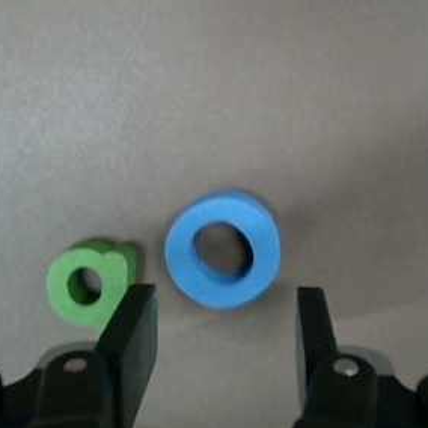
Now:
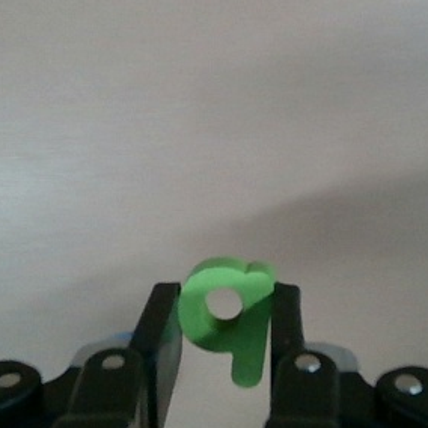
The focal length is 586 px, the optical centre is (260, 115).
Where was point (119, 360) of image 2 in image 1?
on the gripper
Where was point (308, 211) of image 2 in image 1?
[391, 5]
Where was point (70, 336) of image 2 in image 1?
[73, 211]
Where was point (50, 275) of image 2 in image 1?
[35, 129]
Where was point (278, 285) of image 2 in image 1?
on the gripper
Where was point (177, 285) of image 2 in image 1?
on the gripper
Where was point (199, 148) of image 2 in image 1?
out of view
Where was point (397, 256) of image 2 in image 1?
out of view
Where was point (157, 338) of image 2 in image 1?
on the gripper
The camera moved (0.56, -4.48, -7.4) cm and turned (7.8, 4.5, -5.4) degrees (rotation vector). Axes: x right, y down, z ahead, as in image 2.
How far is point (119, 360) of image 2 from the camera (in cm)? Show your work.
Match in image 1: it moves with the camera, so can't triangulate
Depth ≈ 11.7 cm
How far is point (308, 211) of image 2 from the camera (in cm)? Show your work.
Match in image 1: (391, 5)
Lens distortion: small
Without the rotation = (391, 5) rotated by (-7.8, -4.5, 5.4) degrees = (348, 97)
Shift in y = 97 - 211 = -114 px
Pixels from centre = 97 - 115 = -18 px
Depth = (focal length × move down - pixels from centre × move ahead) / shift = (586 × (-4.48) - (-18) × (-7.4)) / (-114) = (-2625.28 - 133.2) / (-114) = -2758.48 / (-114) = 24.2 cm
